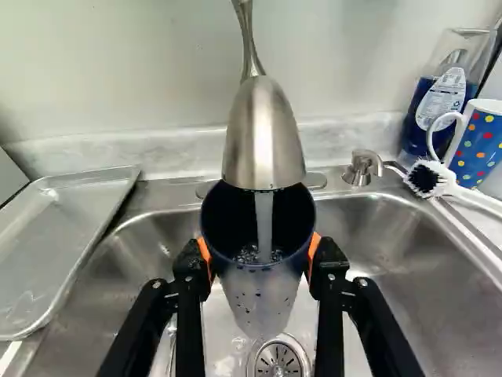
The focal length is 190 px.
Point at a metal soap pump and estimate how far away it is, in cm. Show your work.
Position in the image: (361, 169)
Opposite edges: (357, 186), (372, 151)
Span in the image = sqrt((372 - 357)**2 + (186 - 151)**2) = 38 px
True span ~ 7.3 cm
Depth = focal length * true span / span in the image = 190 * 7.3 / 38 = 36.5 cm
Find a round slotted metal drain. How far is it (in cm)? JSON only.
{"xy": [279, 360], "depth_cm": 34.4}
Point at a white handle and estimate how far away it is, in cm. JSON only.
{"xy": [429, 134], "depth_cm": 33.3}
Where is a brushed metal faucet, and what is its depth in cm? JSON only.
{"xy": [262, 145], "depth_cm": 10.4}
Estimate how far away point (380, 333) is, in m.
0.091
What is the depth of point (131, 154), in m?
0.400
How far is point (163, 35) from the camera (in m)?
0.303
